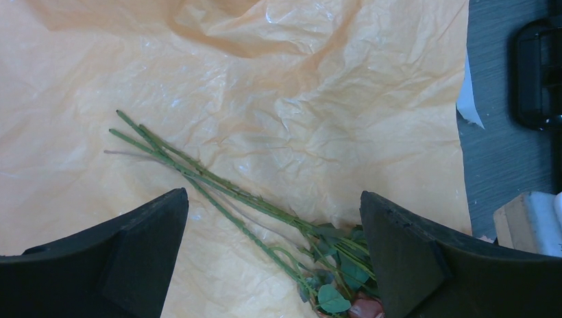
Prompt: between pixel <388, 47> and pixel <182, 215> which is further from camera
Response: pixel <388, 47>

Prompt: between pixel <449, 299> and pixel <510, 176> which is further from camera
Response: pixel <510, 176>

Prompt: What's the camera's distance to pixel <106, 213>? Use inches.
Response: 12.5

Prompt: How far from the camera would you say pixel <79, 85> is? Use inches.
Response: 12.7

